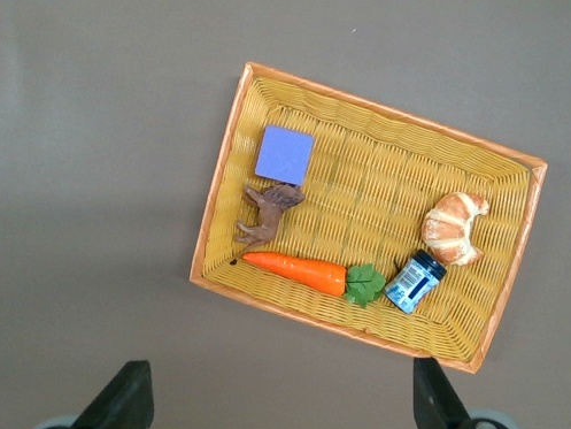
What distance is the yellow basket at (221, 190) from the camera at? 0.545 meters
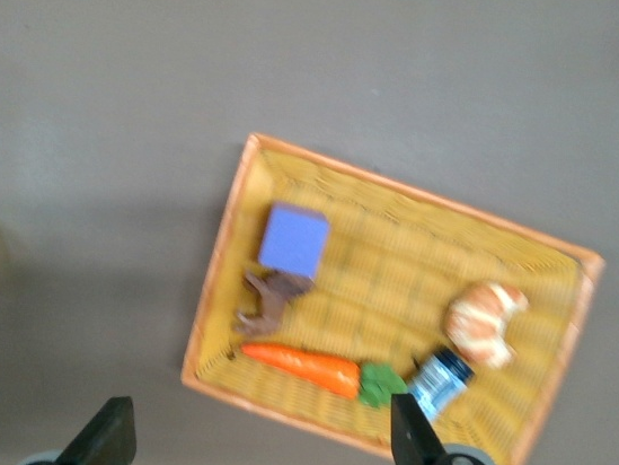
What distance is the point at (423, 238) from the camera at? 0.507 meters
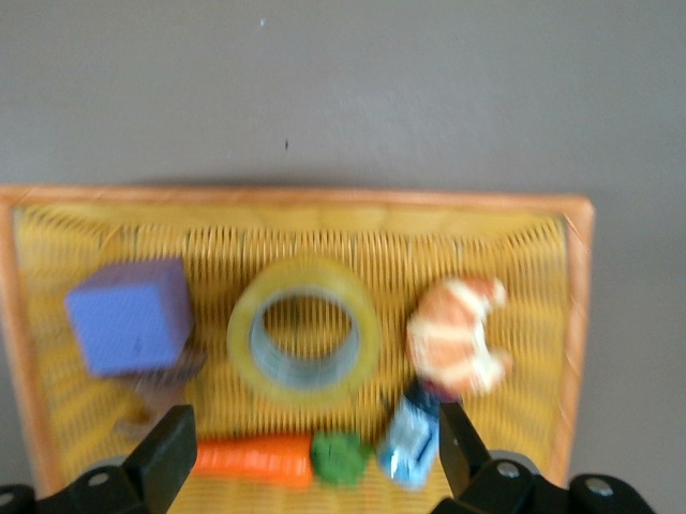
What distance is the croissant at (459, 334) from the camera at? 0.299 meters
